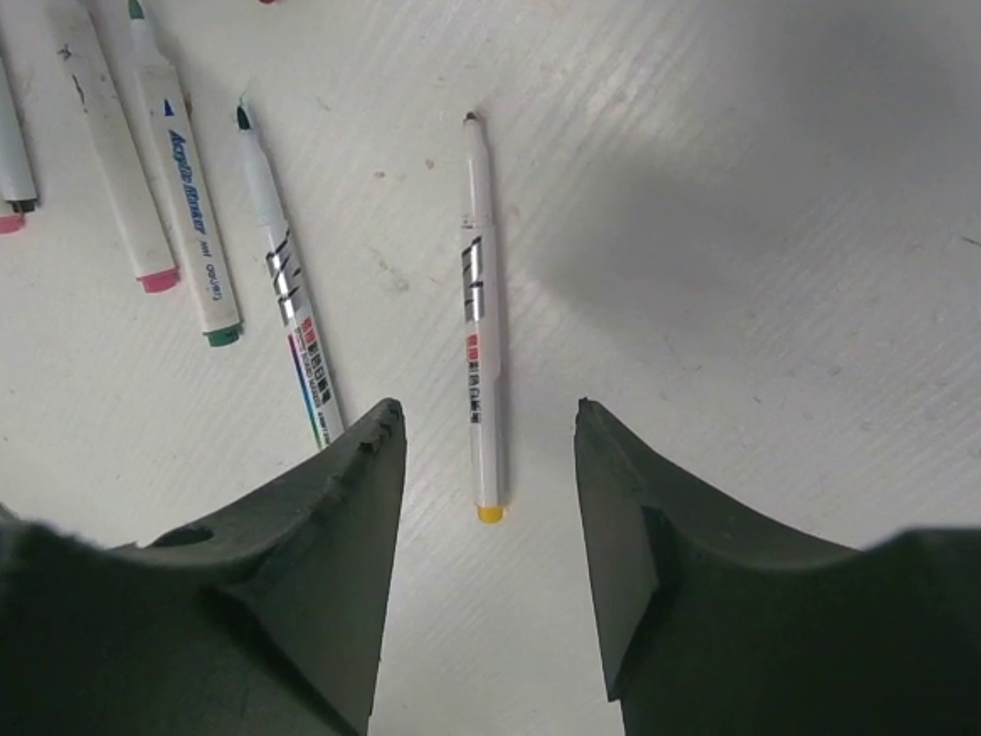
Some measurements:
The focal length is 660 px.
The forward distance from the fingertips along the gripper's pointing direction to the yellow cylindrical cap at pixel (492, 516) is 0.012 m.
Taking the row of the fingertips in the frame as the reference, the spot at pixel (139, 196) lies above it.
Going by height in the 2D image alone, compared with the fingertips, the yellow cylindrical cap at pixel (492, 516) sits lower.
